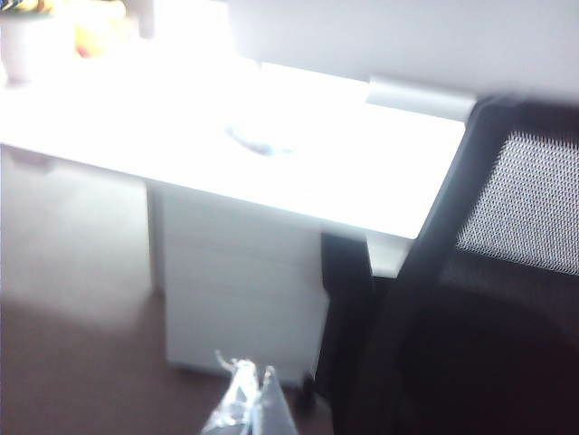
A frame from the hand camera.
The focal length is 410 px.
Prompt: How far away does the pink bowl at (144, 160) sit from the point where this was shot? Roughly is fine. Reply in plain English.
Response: I can't tell, because I don't see any pink bowl.

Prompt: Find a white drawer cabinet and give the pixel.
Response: (239, 291)

